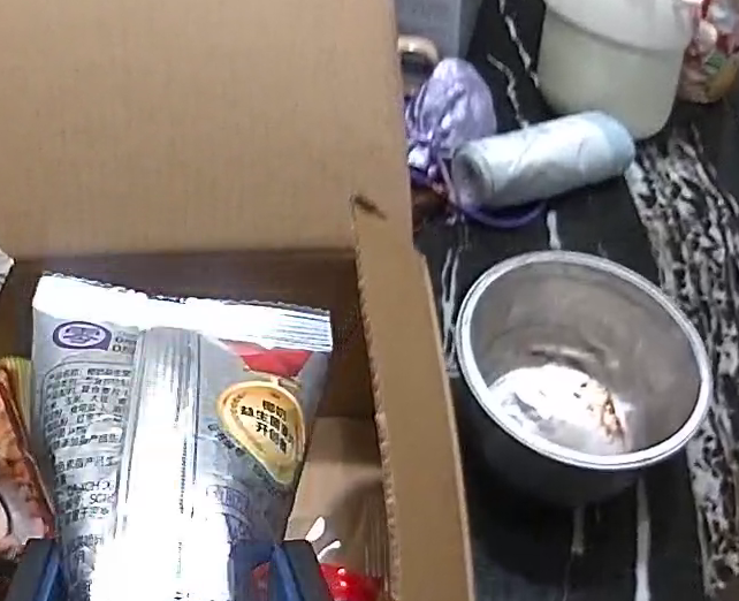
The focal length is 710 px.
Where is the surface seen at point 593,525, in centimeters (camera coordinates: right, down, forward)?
(9.1, 8.3, 25.9)

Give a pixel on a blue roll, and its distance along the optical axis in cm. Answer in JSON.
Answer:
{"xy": [541, 158], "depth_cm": 37.4}

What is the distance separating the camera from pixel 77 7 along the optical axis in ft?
0.674

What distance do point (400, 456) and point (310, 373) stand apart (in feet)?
0.090

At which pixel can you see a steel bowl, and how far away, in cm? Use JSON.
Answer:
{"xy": [581, 382], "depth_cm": 29.9}

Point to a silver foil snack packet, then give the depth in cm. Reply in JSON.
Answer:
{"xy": [173, 509], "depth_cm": 10.2}

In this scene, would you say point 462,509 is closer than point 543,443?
Yes

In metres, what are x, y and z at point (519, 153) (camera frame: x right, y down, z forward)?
(0.083, -0.077, 0.369)

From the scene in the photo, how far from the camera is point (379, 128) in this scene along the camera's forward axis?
21.7 cm

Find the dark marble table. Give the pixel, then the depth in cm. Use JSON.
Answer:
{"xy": [702, 279], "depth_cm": 36.6}

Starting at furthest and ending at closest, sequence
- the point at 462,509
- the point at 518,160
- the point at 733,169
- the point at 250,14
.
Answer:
the point at 733,169
the point at 518,160
the point at 250,14
the point at 462,509

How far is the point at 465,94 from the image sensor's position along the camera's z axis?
0.383 metres

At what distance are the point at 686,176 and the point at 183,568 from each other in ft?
1.425

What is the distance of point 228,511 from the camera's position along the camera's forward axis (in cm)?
10.3

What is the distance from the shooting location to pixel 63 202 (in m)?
0.208

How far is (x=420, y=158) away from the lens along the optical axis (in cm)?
37.6

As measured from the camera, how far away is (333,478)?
0.259 metres

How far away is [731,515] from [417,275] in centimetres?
18.3

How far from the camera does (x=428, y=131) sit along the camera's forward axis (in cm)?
37.6

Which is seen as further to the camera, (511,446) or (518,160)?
(518,160)

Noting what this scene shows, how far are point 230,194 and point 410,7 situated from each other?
0.262 metres
